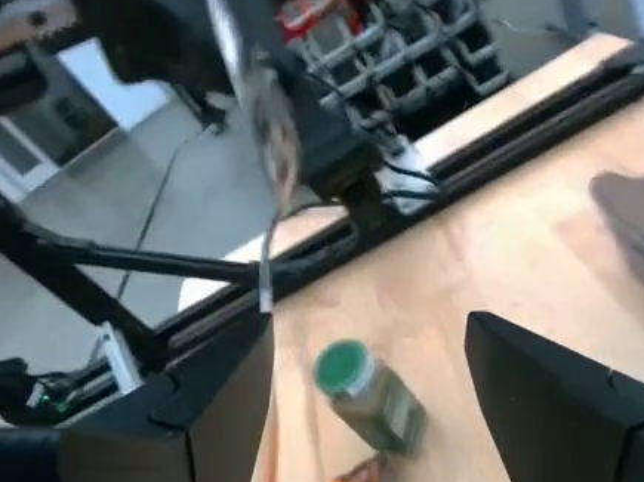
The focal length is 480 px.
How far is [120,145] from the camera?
5192 millimetres

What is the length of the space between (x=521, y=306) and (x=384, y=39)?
1804 mm

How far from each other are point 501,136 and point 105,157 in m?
5.35

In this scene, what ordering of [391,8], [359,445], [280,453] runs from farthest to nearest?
[391,8] > [280,453] > [359,445]

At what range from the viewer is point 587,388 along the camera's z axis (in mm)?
67

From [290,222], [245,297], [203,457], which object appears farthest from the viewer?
[290,222]

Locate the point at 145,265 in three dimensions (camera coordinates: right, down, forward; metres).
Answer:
(-0.213, 0.030, 0.576)

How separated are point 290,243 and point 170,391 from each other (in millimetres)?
638

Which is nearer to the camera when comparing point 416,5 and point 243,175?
point 416,5

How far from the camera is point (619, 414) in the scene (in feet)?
0.20

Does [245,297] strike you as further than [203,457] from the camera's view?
Yes

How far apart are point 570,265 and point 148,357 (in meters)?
0.53

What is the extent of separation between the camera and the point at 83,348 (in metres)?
2.72

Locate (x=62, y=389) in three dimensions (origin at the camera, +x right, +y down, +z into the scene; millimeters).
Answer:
(-406, 233, 741)

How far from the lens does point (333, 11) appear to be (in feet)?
6.48

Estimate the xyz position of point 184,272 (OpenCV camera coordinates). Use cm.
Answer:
(-17.0, 3.9, 58.9)

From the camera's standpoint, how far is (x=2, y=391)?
0.68 meters

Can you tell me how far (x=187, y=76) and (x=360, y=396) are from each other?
0.802 ft

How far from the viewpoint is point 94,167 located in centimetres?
529.5

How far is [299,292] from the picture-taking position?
2.043 ft

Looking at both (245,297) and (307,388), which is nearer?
(307,388)

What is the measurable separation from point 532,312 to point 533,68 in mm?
2244

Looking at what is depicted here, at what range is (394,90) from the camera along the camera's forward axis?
209.7cm
